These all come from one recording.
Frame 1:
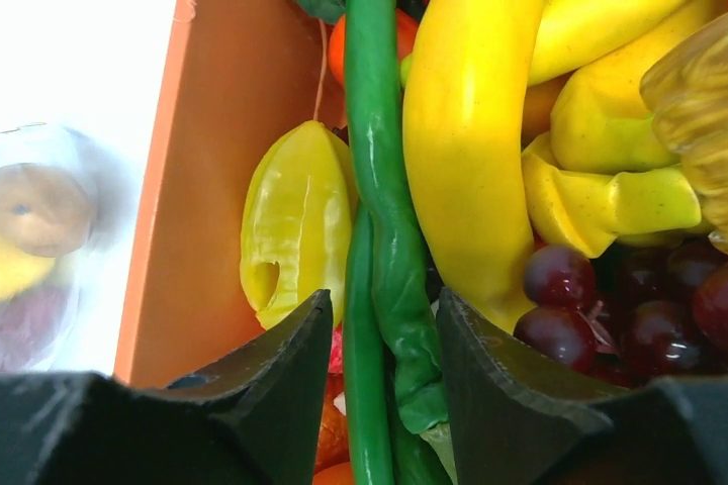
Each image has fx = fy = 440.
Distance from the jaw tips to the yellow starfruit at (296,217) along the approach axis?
3.3 cm.
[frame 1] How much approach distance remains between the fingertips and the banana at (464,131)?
1.6 cm.
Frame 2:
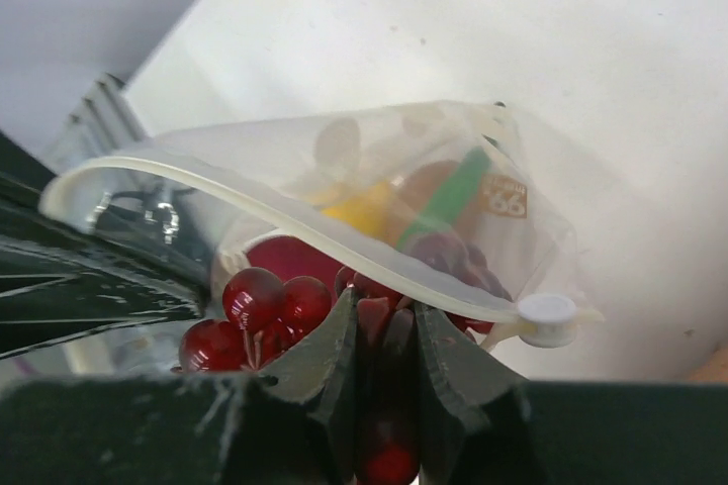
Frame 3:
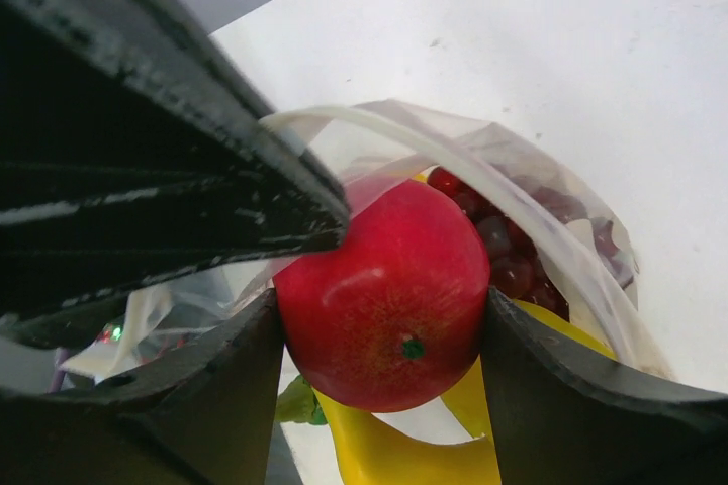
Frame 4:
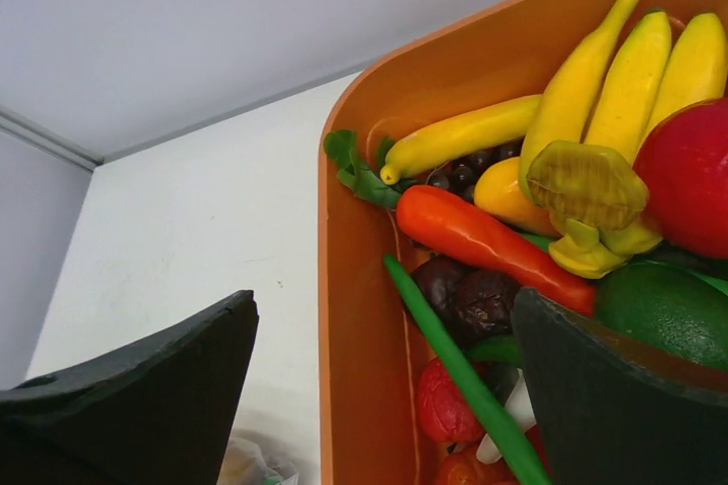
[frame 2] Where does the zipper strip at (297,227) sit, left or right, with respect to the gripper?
Left.
